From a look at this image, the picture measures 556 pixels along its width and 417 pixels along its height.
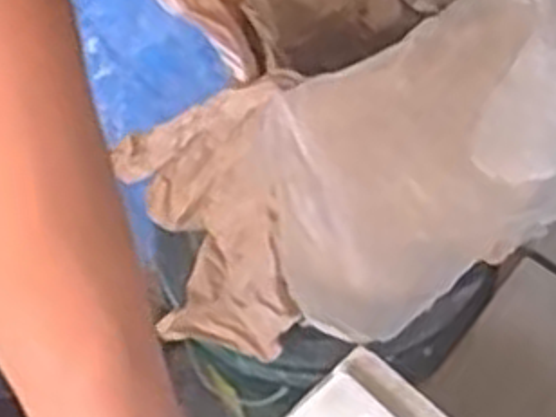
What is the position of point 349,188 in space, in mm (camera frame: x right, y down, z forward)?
(44, -12, 739)

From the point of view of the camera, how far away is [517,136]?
2.467ft

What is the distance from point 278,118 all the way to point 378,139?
6.4 cm

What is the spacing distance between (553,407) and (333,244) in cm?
17.8

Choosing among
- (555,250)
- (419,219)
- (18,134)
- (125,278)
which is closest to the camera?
(18,134)

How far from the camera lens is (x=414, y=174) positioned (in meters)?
0.736

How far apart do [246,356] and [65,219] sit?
58.6 cm

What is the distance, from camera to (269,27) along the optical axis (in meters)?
0.809

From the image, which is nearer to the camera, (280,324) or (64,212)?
(64,212)

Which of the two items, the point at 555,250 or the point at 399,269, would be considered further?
the point at 555,250

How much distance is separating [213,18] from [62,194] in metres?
0.374

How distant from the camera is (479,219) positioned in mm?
739

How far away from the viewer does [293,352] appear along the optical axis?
38.52 inches

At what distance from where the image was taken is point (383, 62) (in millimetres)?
745

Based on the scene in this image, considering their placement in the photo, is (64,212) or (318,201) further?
(318,201)

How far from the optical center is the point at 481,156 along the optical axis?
29.25 inches

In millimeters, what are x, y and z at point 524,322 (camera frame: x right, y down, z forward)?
(172, 79, 822)

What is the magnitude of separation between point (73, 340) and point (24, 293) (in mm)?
25

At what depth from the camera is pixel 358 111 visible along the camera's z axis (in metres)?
0.737

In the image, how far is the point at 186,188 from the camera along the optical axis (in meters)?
0.862

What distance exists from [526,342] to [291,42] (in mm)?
271

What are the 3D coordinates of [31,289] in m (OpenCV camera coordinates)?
(-0.088, 0.029, 0.433)

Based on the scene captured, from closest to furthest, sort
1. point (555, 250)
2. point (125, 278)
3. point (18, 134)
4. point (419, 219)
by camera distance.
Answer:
point (18, 134)
point (125, 278)
point (419, 219)
point (555, 250)
